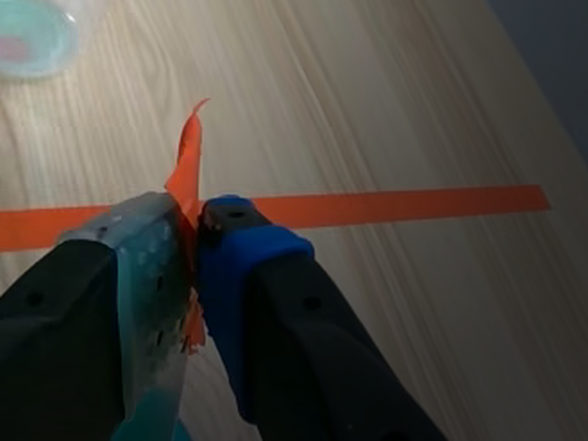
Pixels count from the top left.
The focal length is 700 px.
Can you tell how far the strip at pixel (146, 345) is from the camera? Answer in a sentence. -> Measured from the camera, the strip at pixel (146, 345) is 11.7 cm away.
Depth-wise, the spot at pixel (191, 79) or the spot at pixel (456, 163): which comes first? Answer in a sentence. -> Between the spot at pixel (191, 79) and the spot at pixel (456, 163), the one closer to the camera is the spot at pixel (191, 79).
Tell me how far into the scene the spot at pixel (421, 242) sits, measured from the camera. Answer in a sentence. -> From the viewpoint of this photo, the spot at pixel (421, 242) is 40.1 cm away.
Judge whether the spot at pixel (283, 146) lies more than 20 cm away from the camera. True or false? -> True.
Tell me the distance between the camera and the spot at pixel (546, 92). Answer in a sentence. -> The estimated depth of the spot at pixel (546, 92) from the camera is 104.0 cm.
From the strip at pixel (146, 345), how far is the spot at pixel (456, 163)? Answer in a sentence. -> The vector from the strip at pixel (146, 345) to the spot at pixel (456, 163) has a length of 36.4 cm.
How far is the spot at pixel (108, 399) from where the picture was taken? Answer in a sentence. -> The z-distance from the camera to the spot at pixel (108, 399) is 10.2 cm.
